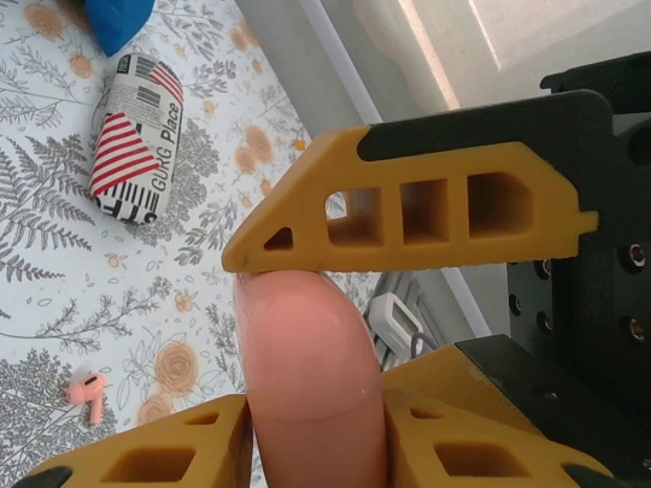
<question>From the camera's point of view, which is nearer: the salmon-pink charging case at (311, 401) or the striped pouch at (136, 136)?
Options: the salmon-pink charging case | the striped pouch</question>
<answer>the salmon-pink charging case</answer>
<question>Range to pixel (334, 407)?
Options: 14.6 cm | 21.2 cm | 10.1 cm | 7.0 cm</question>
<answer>7.0 cm</answer>
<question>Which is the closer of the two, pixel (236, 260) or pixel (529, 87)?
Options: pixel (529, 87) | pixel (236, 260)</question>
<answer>pixel (236, 260)</answer>
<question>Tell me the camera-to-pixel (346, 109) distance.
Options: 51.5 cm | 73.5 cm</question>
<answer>73.5 cm</answer>
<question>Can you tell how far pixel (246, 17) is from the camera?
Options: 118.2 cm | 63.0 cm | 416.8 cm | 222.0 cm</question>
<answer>63.0 cm</answer>
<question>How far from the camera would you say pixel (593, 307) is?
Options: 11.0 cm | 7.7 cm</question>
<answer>11.0 cm</answer>
